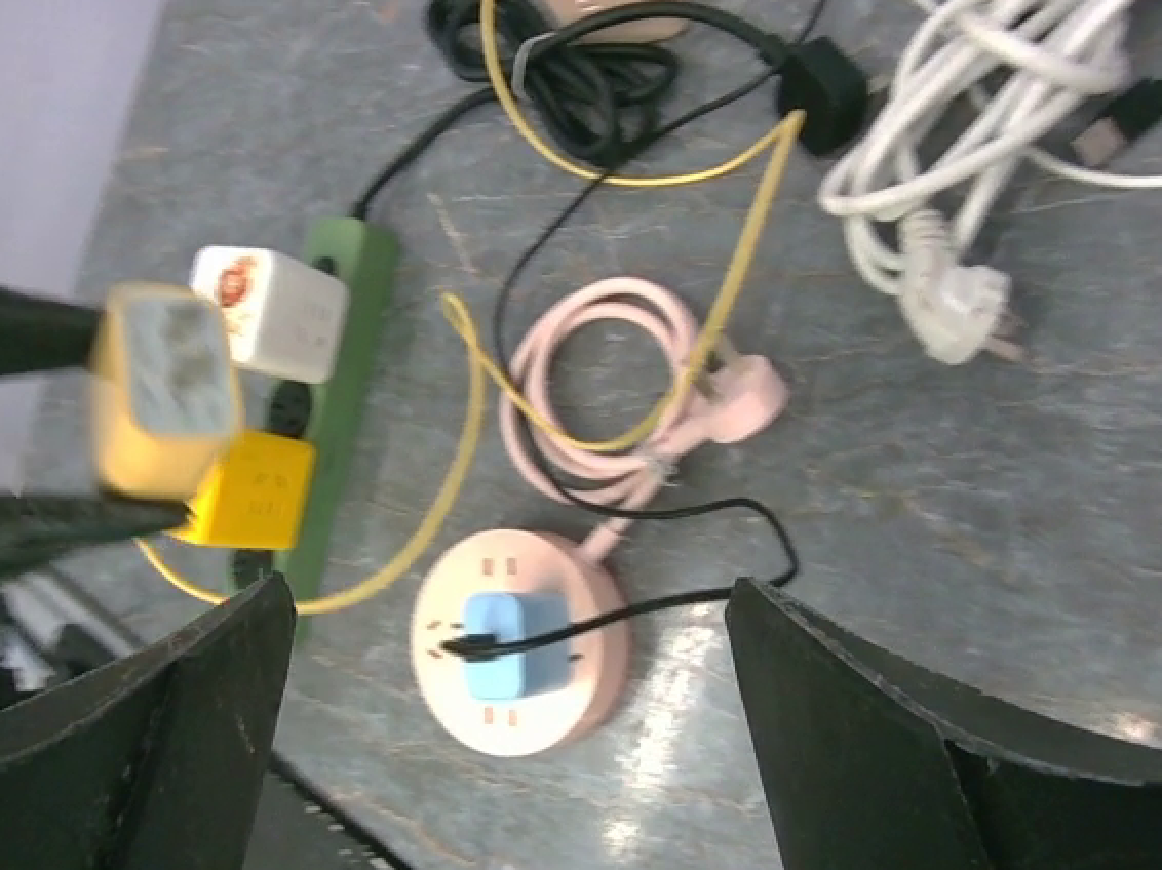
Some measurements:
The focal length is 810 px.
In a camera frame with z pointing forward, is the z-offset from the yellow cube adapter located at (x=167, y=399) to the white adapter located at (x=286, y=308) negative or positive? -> positive
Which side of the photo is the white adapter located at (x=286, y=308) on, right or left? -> left
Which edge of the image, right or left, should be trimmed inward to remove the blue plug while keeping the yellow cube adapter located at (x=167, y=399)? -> right
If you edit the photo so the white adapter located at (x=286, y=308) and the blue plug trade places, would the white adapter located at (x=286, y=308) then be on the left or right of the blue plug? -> right
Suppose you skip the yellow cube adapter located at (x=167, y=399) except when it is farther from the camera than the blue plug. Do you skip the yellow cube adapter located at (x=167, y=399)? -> yes
